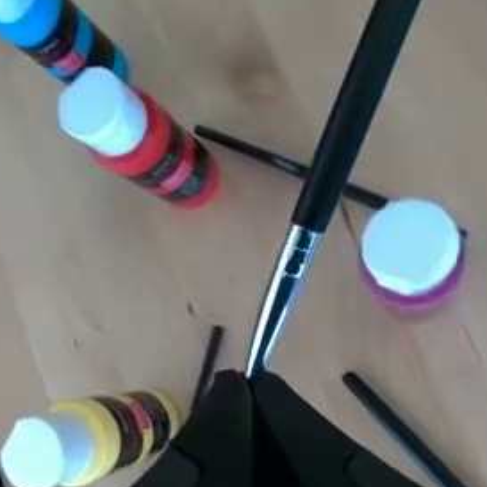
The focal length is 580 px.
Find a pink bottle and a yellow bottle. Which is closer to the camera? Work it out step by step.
Pink bottle: pixel (412, 255), depth: about 16.5 cm
Yellow bottle: pixel (84, 439), depth: about 21.5 cm
Compare the depths: 16.5 < 21.5
Answer: pink bottle
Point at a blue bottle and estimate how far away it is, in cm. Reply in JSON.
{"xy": [36, 27], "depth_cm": 25.5}
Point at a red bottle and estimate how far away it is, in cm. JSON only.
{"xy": [132, 136], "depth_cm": 21.9}
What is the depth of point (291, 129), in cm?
28.4
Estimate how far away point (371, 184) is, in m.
0.27
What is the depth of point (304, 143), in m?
0.28
